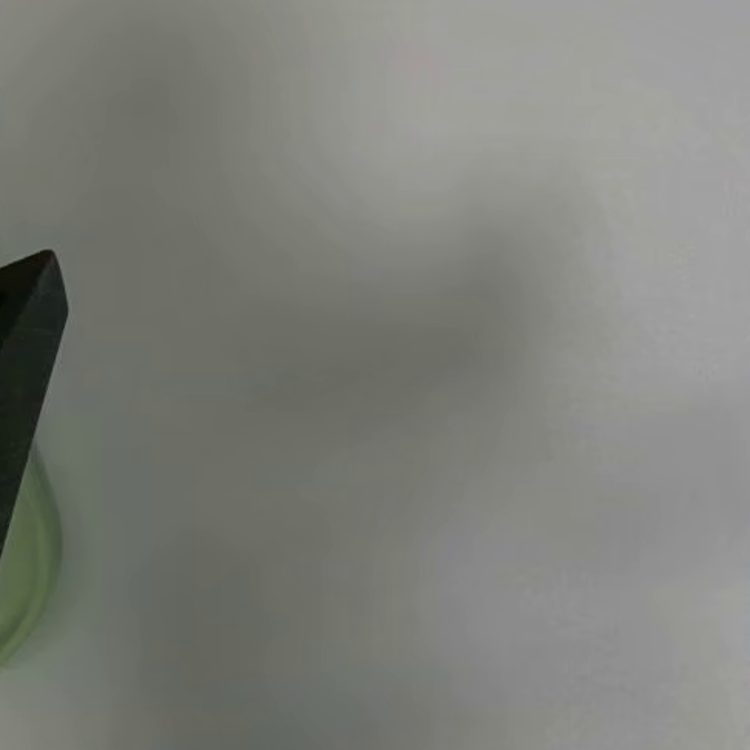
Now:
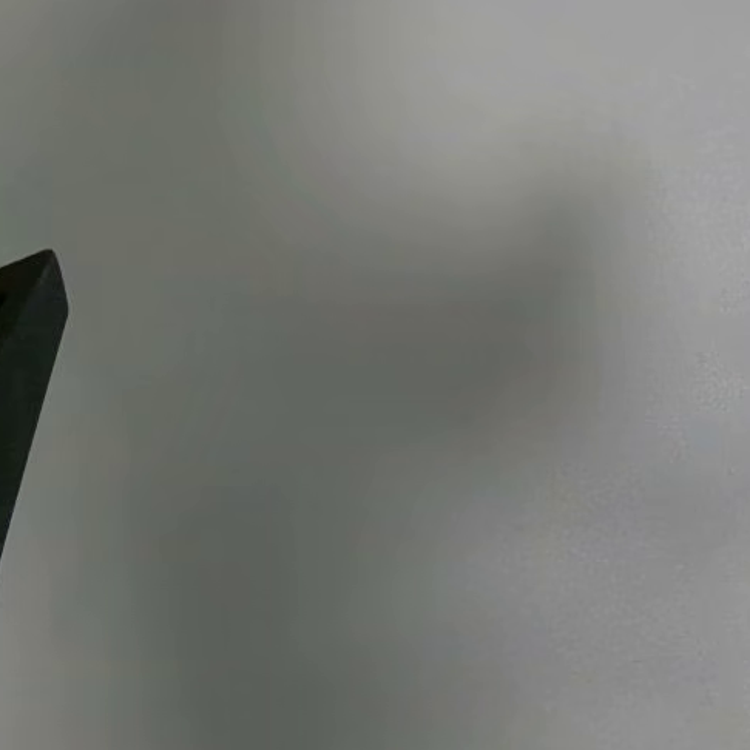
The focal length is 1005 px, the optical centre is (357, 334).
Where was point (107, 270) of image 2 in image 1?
[159, 422]
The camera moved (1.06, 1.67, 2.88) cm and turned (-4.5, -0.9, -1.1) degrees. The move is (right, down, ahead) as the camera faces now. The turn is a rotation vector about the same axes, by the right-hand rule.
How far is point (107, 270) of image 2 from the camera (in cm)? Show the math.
In image 1: (159, 422)
Lens distortion: small
Corrected for the turn = (159, 422) rotated by (4.5, 0.9, 1.1) degrees = (175, 339)
Shift in y = 339 − 270 = 69 px
Pixels from centre = 339 − 334 = 5 px
Depth = (focal length × move down − pixels from centre × move ahead) / shift = (1005 × 1.67 − 5 × 2.88) / 69 = (1678.35 − 14.4) / 69 = 1663.95 / 69 = 24.1 cm
